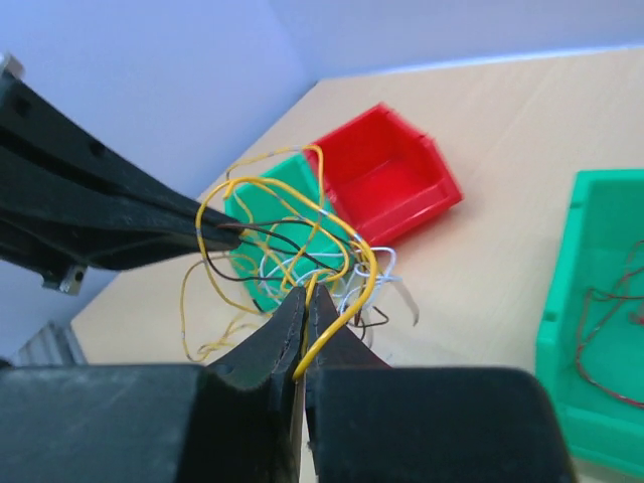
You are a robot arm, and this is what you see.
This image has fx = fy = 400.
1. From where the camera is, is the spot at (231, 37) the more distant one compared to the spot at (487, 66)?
Yes.
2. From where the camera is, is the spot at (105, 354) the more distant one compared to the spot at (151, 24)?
No.
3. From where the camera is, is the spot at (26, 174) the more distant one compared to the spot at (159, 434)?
Yes.
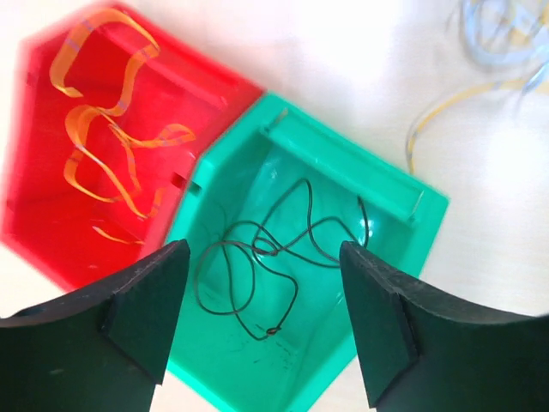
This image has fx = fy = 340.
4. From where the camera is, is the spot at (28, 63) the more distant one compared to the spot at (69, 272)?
No.
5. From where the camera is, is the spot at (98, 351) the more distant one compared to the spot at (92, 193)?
No.
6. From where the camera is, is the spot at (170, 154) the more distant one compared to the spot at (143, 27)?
Yes.
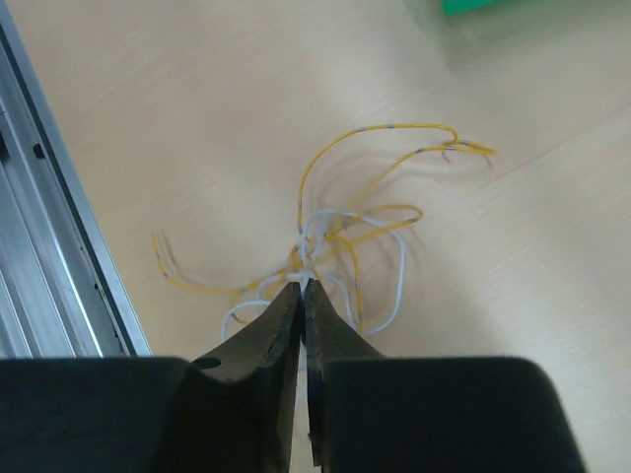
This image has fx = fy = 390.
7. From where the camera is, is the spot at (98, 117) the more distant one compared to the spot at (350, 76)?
Yes.
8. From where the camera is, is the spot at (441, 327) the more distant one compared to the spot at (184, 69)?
No.
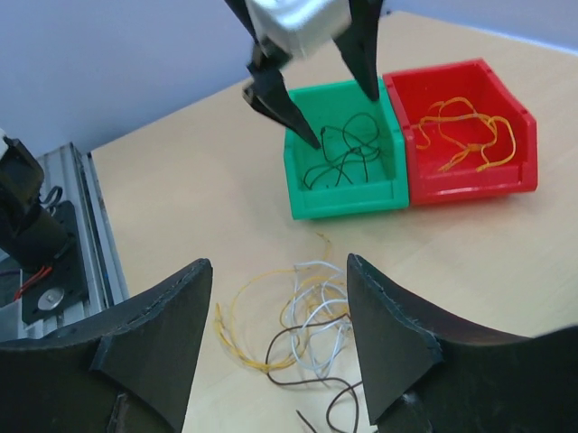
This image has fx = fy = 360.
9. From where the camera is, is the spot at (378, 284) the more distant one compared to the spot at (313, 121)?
No.
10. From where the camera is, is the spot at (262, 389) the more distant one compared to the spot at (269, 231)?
No.
